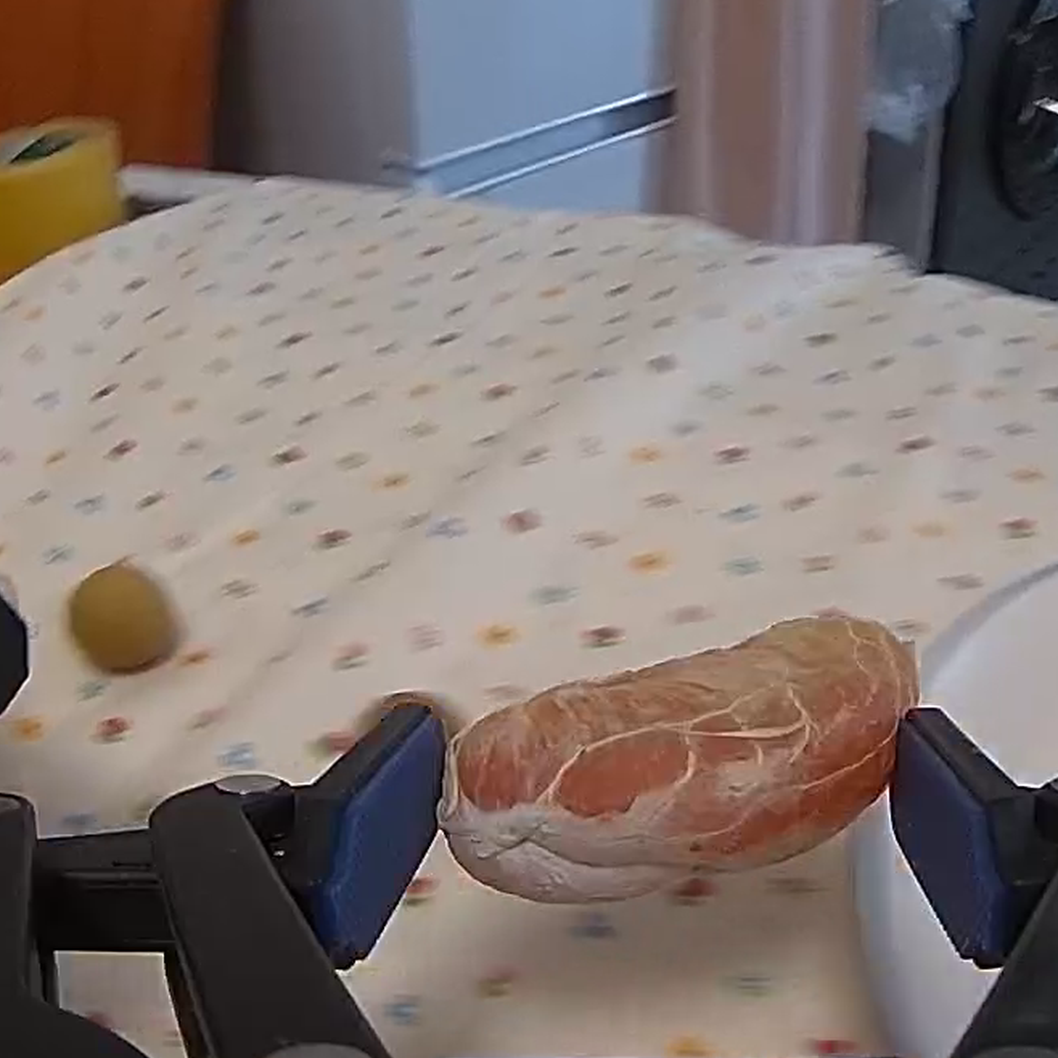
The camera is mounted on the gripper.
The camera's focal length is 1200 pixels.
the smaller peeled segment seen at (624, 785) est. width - 0.025 metres
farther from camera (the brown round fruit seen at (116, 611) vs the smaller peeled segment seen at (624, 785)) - the brown round fruit
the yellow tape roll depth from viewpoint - 0.455 metres
